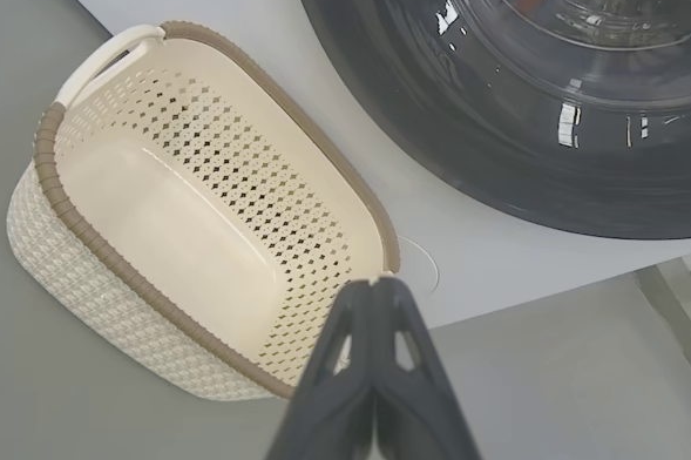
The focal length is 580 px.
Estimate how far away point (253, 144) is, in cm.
51.5
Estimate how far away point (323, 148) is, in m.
0.510
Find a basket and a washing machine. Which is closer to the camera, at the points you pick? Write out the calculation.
Basket: pixel (198, 221), depth ≈ 53.3 cm
Washing machine: pixel (657, 18), depth ≈ 38.0 cm
Compare the depths: 38.0 < 53.3
Closer: washing machine
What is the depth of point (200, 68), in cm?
46.3
